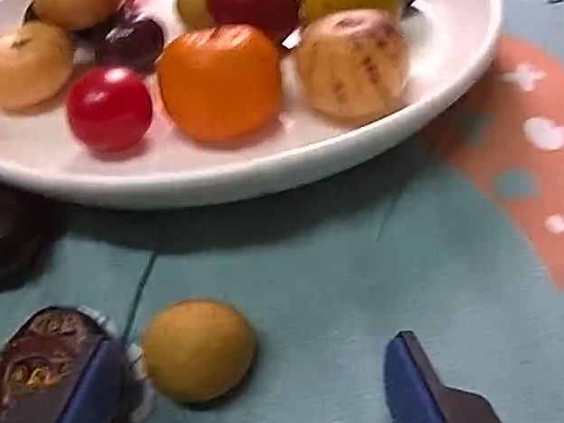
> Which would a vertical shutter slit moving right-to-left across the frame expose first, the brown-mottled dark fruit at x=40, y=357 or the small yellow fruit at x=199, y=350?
the small yellow fruit
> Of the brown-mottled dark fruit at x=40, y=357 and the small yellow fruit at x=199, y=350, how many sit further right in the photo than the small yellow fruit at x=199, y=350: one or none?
none
